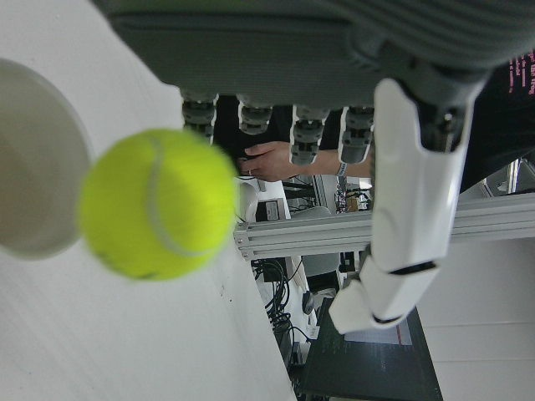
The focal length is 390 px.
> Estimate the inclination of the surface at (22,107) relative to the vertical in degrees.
about 7 degrees
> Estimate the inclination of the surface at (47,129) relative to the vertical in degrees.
about 8 degrees
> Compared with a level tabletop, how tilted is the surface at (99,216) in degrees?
about 87 degrees
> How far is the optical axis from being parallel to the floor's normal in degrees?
about 74 degrees
